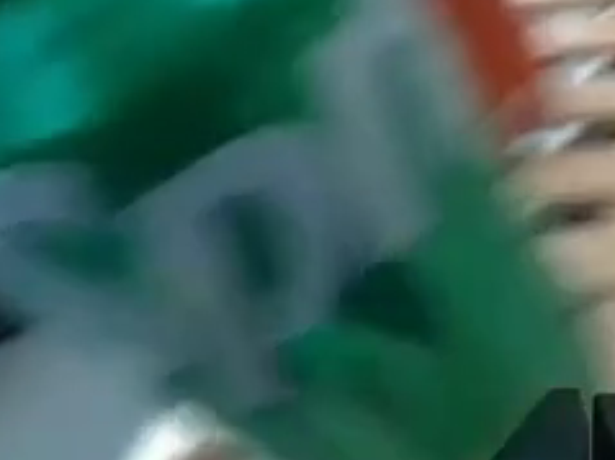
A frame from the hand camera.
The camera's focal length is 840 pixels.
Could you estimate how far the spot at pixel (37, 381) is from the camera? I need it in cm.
roughly 215.3 centimetres
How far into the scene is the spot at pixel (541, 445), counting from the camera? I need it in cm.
roughly 8.1 centimetres
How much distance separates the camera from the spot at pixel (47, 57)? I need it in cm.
roughly 8.1 centimetres
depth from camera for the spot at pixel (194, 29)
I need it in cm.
roughly 7.9 centimetres
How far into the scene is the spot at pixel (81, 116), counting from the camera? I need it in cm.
roughly 8.2 centimetres
